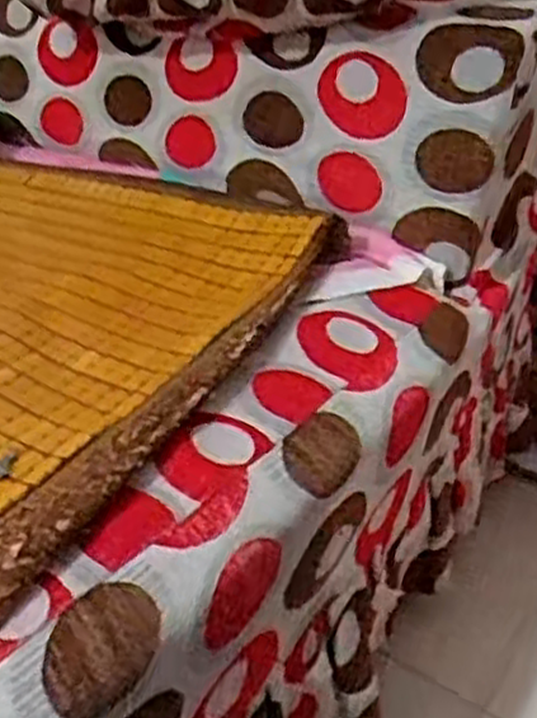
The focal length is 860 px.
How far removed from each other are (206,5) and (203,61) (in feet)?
0.294

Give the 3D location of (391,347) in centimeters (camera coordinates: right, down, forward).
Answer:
(10.8, -1.0, 75.3)

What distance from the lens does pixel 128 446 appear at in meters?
0.569

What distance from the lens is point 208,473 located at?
0.580 m

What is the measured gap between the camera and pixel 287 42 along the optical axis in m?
0.907

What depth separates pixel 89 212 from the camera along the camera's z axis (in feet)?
3.041

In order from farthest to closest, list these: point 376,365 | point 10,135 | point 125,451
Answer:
point 10,135 > point 376,365 > point 125,451

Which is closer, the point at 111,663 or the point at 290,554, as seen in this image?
the point at 111,663

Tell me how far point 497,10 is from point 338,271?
31.6 cm

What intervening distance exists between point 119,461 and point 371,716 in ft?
1.256

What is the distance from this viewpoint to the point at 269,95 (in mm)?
937

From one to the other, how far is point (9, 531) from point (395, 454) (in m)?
0.320

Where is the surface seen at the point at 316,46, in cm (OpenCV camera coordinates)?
(5.2, -33.3, 89.5)

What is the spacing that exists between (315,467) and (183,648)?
17.3 cm

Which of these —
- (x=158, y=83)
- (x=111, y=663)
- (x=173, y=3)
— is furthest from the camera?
(x=158, y=83)

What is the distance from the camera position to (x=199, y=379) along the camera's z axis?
0.634 metres

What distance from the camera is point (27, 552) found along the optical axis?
49.1 cm

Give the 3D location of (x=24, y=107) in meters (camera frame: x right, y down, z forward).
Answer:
(-0.344, -0.355, 1.188)

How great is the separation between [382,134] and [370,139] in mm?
15

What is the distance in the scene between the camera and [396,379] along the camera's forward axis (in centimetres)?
73.1

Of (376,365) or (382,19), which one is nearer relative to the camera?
(376,365)

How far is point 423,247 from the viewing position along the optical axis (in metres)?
0.875

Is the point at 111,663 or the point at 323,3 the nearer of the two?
the point at 111,663
